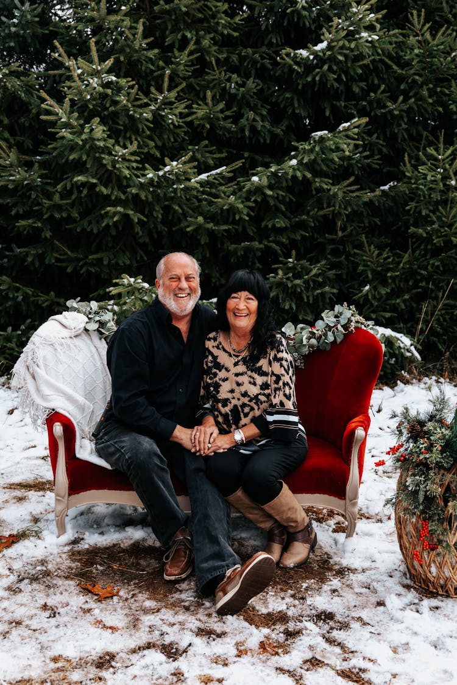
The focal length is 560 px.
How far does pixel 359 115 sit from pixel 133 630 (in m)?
4.92

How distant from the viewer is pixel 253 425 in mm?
2859

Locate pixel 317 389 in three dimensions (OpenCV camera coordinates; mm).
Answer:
(529, 280, 3344)

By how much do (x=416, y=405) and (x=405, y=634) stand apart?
2970 millimetres

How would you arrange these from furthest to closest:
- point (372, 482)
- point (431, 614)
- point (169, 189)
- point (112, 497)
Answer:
1. point (169, 189)
2. point (372, 482)
3. point (112, 497)
4. point (431, 614)

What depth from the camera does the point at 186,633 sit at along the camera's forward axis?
2250 millimetres

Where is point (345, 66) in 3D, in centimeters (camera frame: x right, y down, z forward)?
(102, -239, 486)

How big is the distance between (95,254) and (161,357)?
218cm

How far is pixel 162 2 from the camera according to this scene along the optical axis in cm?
468

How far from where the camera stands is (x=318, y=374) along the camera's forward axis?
3.36m

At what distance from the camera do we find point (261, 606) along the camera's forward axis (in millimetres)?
2461

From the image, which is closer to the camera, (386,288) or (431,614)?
(431,614)

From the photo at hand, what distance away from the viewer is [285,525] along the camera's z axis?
2.82 metres

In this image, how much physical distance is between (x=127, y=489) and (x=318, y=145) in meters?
3.14

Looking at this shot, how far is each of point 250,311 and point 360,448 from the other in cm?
90

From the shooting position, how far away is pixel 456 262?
16.8ft

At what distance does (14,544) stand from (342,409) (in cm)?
190

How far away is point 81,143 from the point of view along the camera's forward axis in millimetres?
4051

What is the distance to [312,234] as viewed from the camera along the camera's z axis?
5266 millimetres

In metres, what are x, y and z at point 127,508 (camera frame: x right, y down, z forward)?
(-0.61, 1.01, 3.39)

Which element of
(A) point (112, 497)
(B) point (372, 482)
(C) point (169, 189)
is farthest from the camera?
(C) point (169, 189)

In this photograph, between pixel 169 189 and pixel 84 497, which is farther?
pixel 169 189

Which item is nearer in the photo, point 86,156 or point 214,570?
point 214,570
